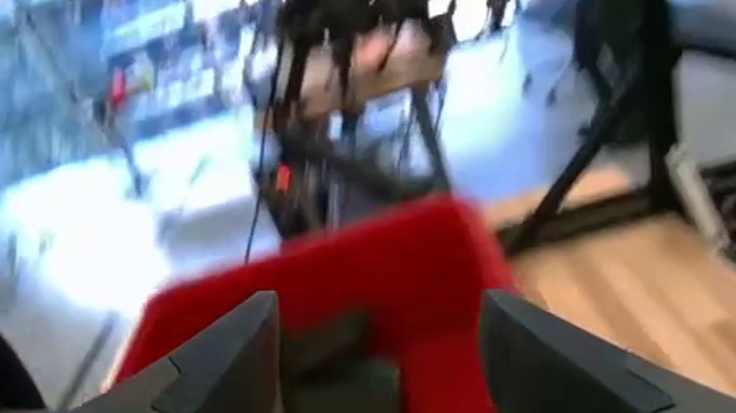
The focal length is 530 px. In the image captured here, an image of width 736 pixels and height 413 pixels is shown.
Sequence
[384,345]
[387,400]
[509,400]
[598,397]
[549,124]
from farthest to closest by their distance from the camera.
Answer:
[549,124]
[384,345]
[387,400]
[509,400]
[598,397]

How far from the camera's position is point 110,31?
15.804 ft

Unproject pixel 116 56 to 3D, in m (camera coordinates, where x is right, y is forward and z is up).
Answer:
(-2.372, 4.856, 1.415)

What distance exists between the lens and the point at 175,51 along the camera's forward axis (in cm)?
482.5

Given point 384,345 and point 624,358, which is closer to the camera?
point 624,358

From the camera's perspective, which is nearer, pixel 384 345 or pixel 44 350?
pixel 384 345

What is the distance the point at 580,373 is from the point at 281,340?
0.665m

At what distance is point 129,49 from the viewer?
4.805 meters

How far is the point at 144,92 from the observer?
4865 mm

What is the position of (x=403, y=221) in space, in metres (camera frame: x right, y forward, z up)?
(0.043, 0.661, -0.019)

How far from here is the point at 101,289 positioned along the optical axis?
3.125m

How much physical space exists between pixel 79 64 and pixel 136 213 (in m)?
1.877

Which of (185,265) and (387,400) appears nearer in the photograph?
(387,400)

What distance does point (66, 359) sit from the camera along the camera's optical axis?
101.33 inches

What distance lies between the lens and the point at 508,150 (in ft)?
9.920

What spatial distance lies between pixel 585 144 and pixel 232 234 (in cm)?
269.8

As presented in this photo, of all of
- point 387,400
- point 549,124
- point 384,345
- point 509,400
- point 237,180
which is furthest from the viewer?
point 237,180

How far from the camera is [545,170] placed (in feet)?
8.919

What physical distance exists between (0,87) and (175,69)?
71.85 inches

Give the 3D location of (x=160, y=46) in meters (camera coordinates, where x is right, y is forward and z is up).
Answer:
(-1.917, 4.790, 1.475)

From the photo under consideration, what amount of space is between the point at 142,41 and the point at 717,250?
5.104 metres

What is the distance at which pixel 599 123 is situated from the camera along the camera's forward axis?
80.2 centimetres

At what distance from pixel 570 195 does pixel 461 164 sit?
212.8 centimetres
